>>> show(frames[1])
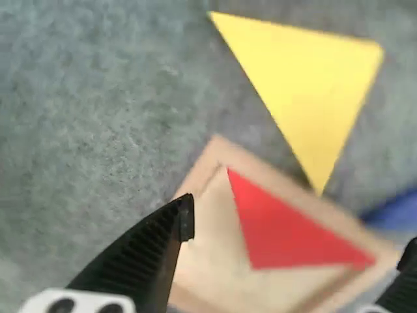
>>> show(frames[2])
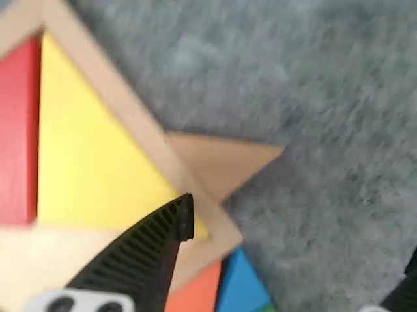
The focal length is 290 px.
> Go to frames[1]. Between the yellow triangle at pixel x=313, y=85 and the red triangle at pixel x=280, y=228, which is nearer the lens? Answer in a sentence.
Of the red triangle at pixel x=280, y=228 and the yellow triangle at pixel x=313, y=85, the lower depth value goes to the yellow triangle.
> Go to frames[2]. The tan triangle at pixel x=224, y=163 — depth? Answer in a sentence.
The depth of the tan triangle at pixel x=224, y=163 is 4.6 inches.
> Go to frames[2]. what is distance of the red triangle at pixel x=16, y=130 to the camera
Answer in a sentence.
The distance between the lens and the red triangle at pixel x=16, y=130 is 4.2 inches.
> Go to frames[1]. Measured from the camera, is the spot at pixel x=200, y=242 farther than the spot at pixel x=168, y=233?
Yes.
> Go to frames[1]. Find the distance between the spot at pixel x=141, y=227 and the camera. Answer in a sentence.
Relative to the camera, the spot at pixel x=141, y=227 sits at a depth of 4.0 inches.
